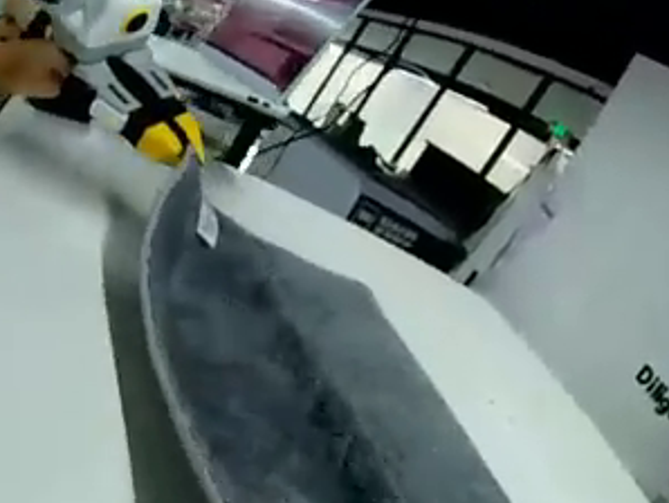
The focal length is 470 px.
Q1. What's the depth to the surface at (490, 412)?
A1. Around 0.529 metres

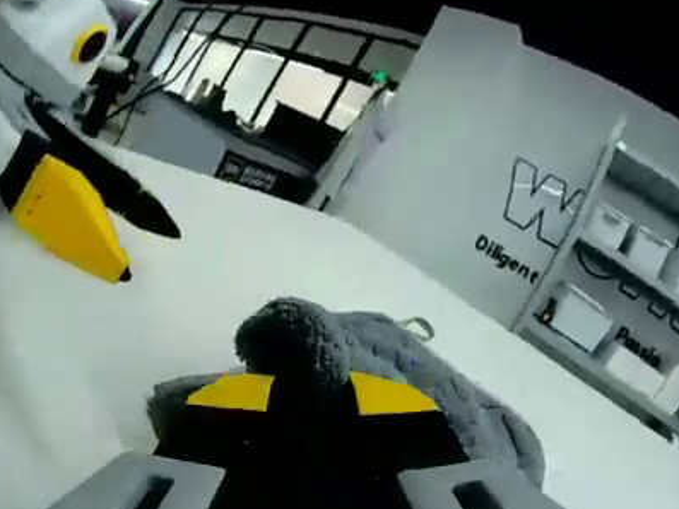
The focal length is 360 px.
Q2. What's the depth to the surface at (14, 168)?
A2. Around 0.092 metres

